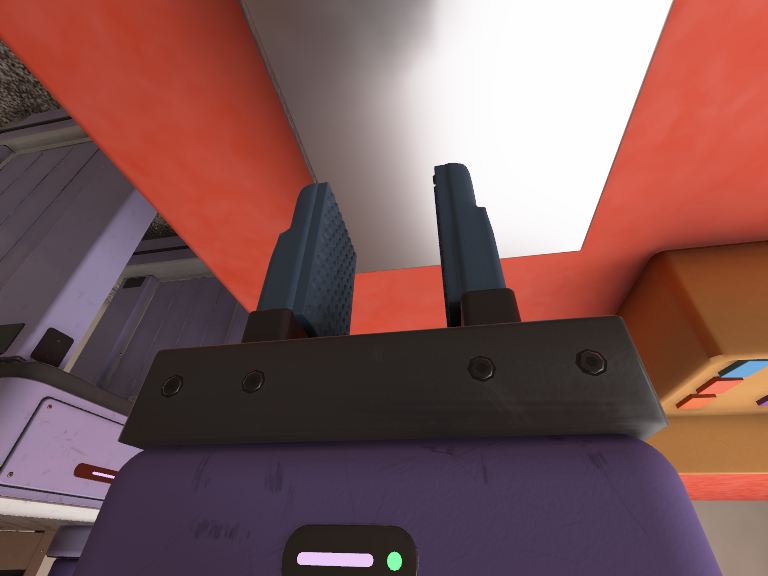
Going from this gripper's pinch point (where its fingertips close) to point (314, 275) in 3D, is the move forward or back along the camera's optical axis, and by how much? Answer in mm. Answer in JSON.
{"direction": "back", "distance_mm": 33}

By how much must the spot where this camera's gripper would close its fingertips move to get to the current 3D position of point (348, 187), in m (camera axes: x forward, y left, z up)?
(0.110, 0.026, 0.042)

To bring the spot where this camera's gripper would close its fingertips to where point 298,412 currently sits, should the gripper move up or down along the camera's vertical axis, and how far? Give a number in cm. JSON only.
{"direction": "down", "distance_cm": 4.8}

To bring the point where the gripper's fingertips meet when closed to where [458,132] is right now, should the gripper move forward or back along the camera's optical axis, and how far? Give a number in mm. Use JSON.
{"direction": "forward", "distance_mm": 77}

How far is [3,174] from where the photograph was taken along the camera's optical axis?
81.1 cm

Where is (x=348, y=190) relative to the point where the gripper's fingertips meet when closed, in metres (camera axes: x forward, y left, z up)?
(0.112, 0.026, 0.040)

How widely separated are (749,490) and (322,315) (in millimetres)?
2358

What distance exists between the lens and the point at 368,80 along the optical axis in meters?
0.18

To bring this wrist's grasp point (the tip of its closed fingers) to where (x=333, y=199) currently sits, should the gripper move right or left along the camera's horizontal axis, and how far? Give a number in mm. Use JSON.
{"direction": "left", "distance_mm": 19}

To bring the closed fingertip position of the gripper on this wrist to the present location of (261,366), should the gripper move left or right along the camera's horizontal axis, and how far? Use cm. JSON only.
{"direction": "left", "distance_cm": 2.7}

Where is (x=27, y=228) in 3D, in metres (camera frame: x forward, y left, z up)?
(0.641, 0.643, 0.107)

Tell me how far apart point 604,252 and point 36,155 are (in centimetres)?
118.6

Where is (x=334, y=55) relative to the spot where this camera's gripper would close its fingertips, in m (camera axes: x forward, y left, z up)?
(0.046, 0.027, 0.089)

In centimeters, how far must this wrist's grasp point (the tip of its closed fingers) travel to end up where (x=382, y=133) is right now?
10.1

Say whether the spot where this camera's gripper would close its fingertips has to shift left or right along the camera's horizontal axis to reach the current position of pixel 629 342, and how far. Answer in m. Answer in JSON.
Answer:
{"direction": "right", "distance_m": 0.039}

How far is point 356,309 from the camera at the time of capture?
46.3cm

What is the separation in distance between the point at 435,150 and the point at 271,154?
0.463 ft

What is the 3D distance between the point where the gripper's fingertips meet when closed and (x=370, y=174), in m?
0.11

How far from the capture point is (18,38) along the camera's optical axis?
0.22 metres

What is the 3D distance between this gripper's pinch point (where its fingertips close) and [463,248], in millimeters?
48
